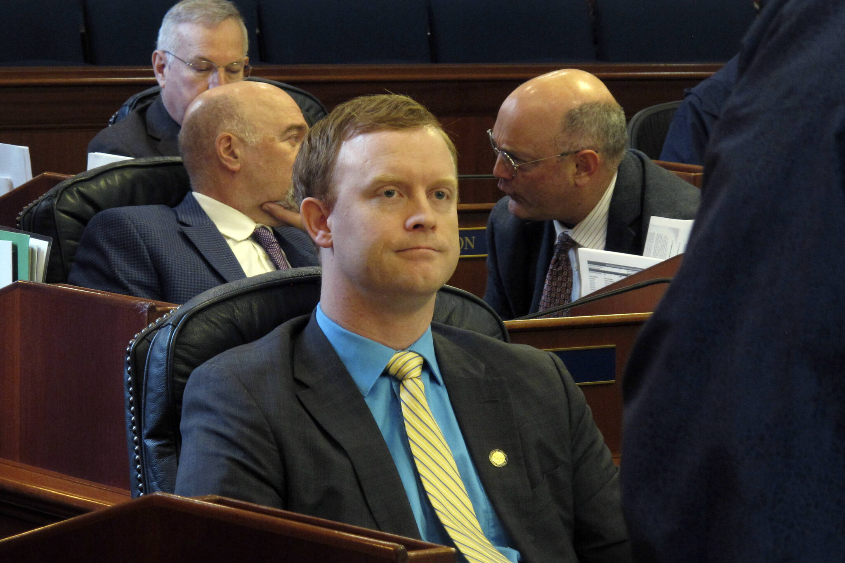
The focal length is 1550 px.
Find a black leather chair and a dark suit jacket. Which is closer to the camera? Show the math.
Black leather chair: pixel (218, 335), depth ≈ 173.0 cm
Dark suit jacket: pixel (166, 251), depth ≈ 230.5 cm
Compare the depths: 173.0 < 230.5
Closer: black leather chair
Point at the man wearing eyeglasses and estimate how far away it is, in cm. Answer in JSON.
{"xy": [567, 190], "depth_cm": 262.2}
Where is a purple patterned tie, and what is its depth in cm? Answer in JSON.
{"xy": [558, 277], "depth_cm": 256.5}
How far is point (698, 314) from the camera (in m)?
1.163
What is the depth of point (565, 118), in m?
2.638
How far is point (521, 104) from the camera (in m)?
2.656
